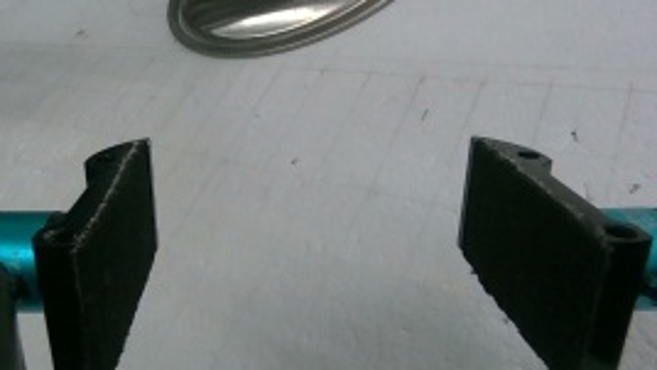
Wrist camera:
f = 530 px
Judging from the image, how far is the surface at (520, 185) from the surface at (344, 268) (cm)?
7.3
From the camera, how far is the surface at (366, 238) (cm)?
15.4
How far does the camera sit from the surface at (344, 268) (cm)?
15.0
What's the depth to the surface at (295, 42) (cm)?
21.5
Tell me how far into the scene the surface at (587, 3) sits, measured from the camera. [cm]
18.2
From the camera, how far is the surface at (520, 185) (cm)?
8.5
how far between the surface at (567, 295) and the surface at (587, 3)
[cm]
13.8
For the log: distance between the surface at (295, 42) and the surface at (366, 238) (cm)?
9.8
